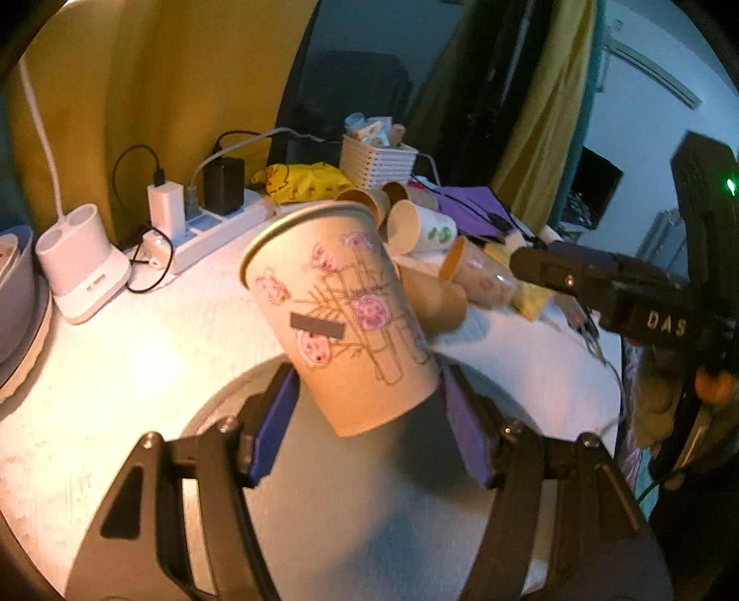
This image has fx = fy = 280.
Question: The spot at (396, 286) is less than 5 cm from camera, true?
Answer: no

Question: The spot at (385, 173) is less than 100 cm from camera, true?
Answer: yes

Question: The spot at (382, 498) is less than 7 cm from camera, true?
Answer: no

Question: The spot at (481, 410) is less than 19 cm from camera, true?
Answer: yes

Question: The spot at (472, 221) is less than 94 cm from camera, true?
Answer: yes

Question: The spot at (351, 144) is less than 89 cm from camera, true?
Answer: yes

